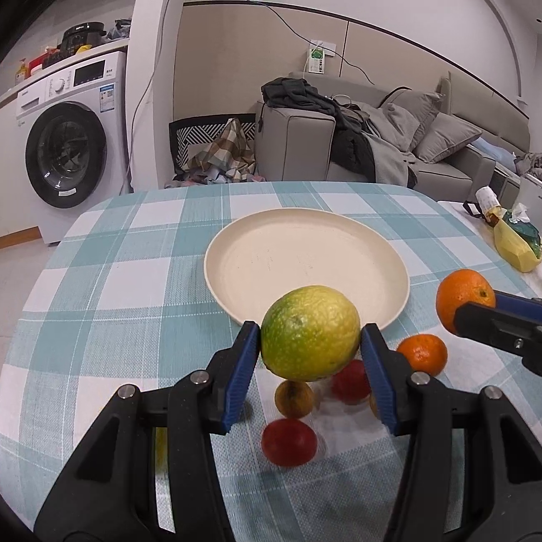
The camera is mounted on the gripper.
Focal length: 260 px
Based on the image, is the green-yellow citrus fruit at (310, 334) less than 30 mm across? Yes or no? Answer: No.
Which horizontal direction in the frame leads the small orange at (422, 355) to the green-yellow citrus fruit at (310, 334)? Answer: Left.
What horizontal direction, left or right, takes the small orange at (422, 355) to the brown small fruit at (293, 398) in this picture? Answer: Left.
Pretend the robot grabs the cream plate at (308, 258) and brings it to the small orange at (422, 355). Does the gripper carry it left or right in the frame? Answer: Right.
